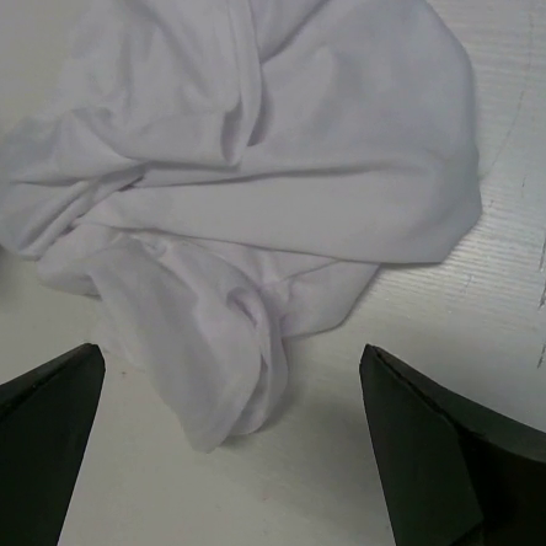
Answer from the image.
whats the distance to the cloth near 228,160 from the gripper fingers
Report lengths in m. No need to be exact.
0.15

